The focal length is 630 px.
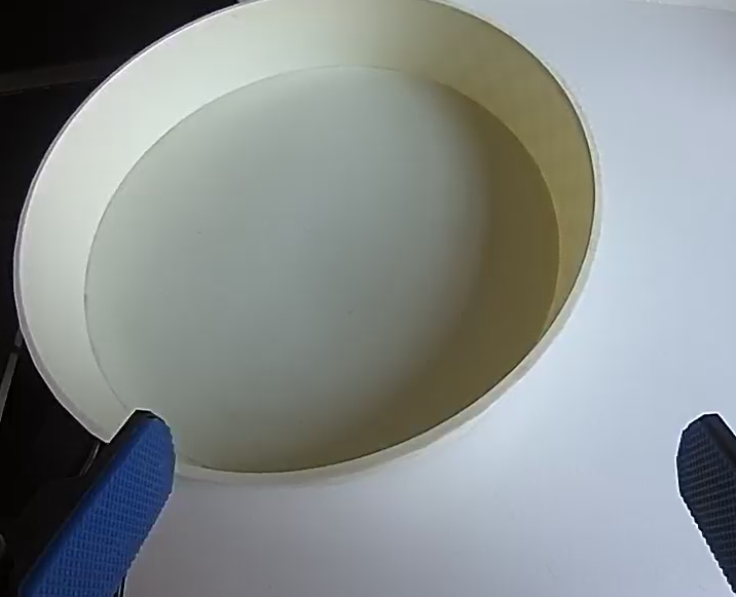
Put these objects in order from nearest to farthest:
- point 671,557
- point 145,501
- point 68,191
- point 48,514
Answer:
1. point 48,514
2. point 145,501
3. point 671,557
4. point 68,191

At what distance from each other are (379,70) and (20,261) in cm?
24.2

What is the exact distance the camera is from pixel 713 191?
34.0 cm

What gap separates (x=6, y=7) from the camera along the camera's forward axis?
0.407m

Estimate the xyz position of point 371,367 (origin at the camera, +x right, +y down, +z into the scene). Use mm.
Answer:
(1, 32, 289)

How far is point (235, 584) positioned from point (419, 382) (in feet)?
0.426

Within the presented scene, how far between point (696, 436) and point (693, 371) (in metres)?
0.218

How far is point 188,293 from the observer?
32.1 cm

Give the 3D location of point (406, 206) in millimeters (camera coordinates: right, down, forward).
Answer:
(20, -49, 331)

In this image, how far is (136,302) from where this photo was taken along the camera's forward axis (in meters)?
0.322

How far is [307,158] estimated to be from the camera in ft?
1.162

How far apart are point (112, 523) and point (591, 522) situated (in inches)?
9.24

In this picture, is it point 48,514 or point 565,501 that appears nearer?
point 48,514

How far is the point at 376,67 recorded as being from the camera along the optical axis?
381 mm

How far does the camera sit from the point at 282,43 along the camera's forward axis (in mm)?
372

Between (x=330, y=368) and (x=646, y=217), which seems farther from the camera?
(x=646, y=217)

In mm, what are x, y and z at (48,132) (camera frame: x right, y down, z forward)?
(-253, -124, 439)

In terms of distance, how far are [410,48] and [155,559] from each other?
0.319 meters

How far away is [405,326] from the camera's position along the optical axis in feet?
0.976

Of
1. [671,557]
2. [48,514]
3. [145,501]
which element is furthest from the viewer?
[671,557]

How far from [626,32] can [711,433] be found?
411 mm

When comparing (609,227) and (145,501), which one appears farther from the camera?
(609,227)

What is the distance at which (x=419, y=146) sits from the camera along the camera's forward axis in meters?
0.349
